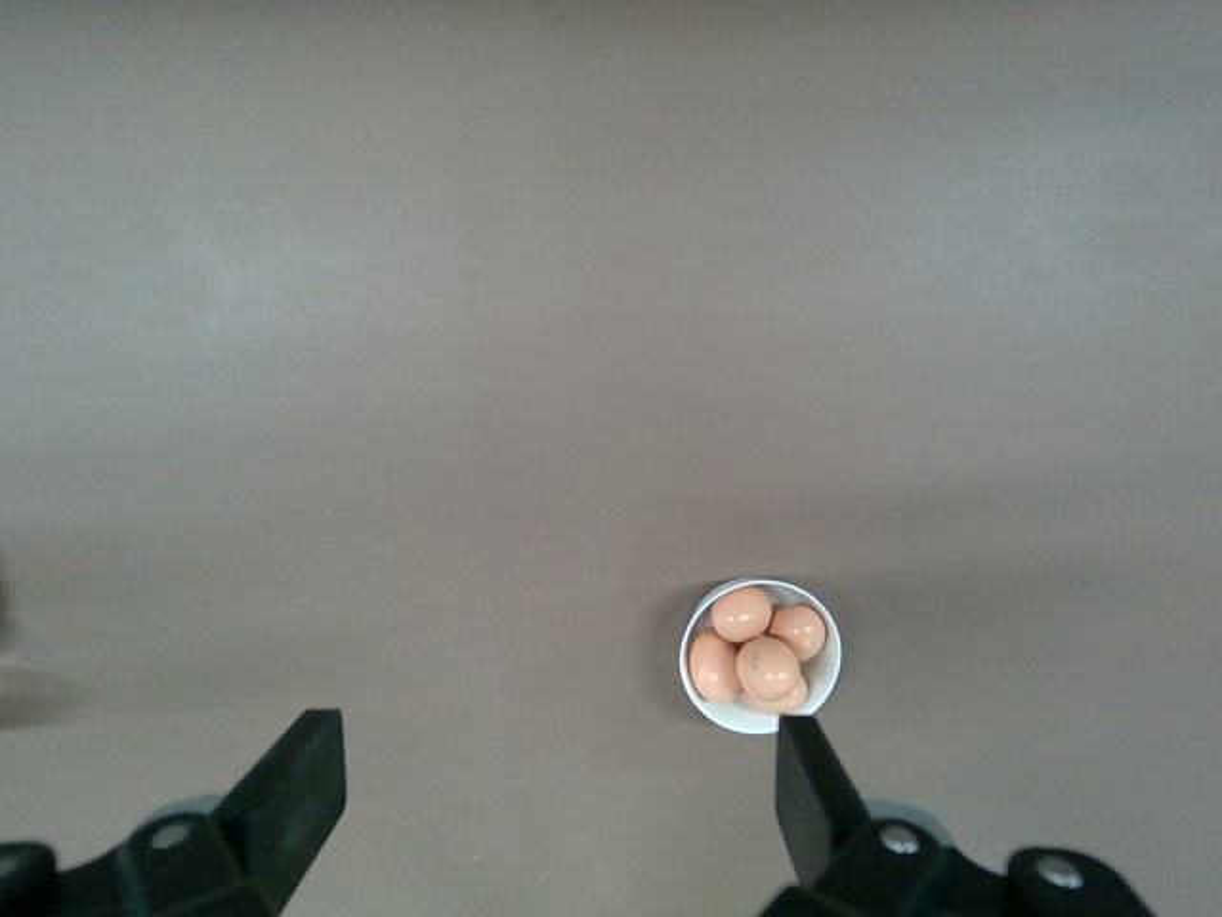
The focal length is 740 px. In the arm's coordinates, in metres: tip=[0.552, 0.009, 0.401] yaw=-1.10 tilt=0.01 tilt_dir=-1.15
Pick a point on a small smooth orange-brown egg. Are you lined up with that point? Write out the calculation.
Small smooth orange-brown egg: at (711, 658)
Going straight down, the gripper lands at: (589, 479)
Offset right in the picture ~ 0.087 m
Offset up in the picture ~ -0.125 m
Picture right, in the arm's axes = (cos(yaw), sin(yaw)) = (cos(-1.10), sin(-1.10)) = (0.454, -0.891)
Picture up, in the arm's axes = (-sin(yaw), cos(yaw)) = (0.891, 0.454)
Move = offset right * picture right + offset up * picture up = 0.087 * (0.454, -0.891) + (-0.125) * (0.891, 0.454) = (-0.072, -0.134) m
New position = tip + move = (0.552, 0.009) + (-0.072, -0.134) = (0.480, -0.125) m
Length of the move = sqrt((-0.072)**2 + (-0.134)**2) = 0.152 m
Lined up (within 0.02 m)? 0.152 >= 0.02, so no
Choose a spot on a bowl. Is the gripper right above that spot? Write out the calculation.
Bowl: at (821, 669)
Going straight down, the gripper lands at: (589, 479)
Offset right in the picture ~ 0.171 m
Offset up in the picture ~ -0.139 m
Picture right, in the arm's axes = (cos(yaw), sin(yaw)) = (cos(-1.10), sin(-1.10)) = (0.454, -0.891)
Picture up, in the arm's axes = (-sin(yaw), cos(yaw)) = (0.891, 0.454)
Move = offset right * picture right + offset up * picture up = 0.171 * (0.454, -0.891) + (-0.139) * (0.891, 0.454) = (-0.046, -0.215) m
New position = tip + move = (0.552, 0.009) + (-0.046, -0.215) = (0.506, -0.206) m
Length of the move = sqrt((-0.046)**2 + (-0.215)**2) = 0.220 m
Lined up (within 0.02 m)? 0.220 >= 0.02, so no
